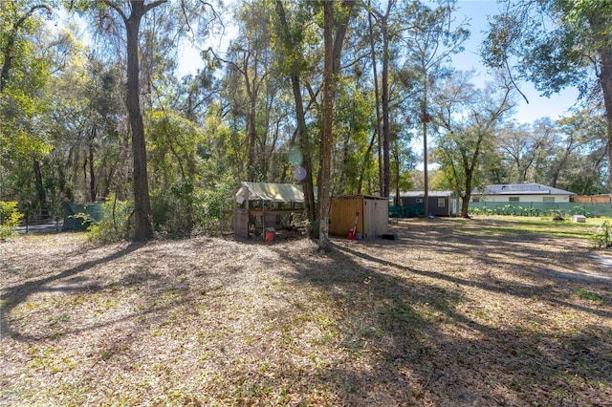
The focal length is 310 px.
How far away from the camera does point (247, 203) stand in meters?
10.7

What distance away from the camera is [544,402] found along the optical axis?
2324 millimetres

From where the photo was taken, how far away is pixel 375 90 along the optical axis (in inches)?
676

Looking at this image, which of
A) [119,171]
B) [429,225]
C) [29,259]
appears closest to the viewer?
[29,259]

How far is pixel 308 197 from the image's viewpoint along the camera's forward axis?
10.5m

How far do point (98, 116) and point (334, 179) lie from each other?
16.9 m

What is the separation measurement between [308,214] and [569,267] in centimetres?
683

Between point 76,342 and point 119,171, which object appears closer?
point 76,342

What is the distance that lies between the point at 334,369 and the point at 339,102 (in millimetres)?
10576

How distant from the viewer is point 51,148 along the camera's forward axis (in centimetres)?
1102

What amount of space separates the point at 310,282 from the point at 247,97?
1501 centimetres

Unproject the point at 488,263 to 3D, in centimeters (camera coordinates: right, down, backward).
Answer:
(416, 136, -713)

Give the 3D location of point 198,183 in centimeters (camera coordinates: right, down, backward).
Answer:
(-509, -93, -1480)

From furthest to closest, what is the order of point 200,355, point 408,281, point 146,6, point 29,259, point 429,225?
point 429,225, point 146,6, point 29,259, point 408,281, point 200,355

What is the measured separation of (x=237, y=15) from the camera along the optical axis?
41.4ft

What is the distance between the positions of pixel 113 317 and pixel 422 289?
4438mm

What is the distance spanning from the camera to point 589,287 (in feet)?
17.4

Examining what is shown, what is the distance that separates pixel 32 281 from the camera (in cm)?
570

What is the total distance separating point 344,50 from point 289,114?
533cm

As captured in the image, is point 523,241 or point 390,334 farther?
point 523,241

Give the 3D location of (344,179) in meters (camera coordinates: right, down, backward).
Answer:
(2.33, -1.47, -18.78)

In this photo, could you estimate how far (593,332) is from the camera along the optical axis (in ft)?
11.6

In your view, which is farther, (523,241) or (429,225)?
(429,225)
